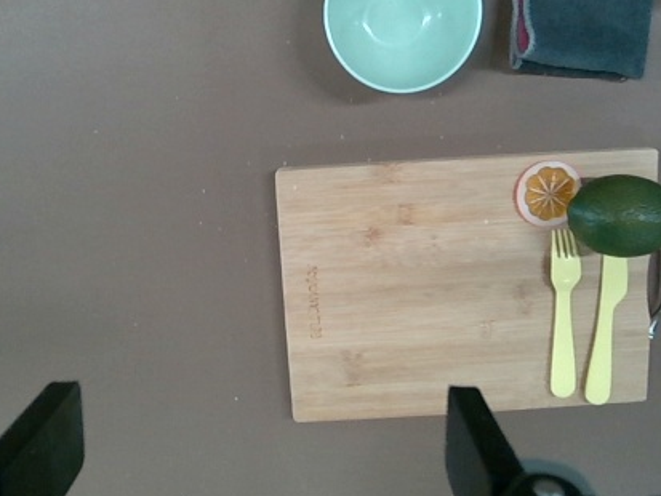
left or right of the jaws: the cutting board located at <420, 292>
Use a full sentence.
Aligning the TCP with the cutting board located at <420, 292> requires a shift to the right.

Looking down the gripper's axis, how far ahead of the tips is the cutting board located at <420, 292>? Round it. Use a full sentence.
The cutting board located at <420, 292> lies ahead of the gripper tips, along the gripper axis, by 0.38 meters.

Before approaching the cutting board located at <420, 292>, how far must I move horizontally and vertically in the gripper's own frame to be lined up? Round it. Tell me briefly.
Go 0.11 meters right and 0.09 meters down.

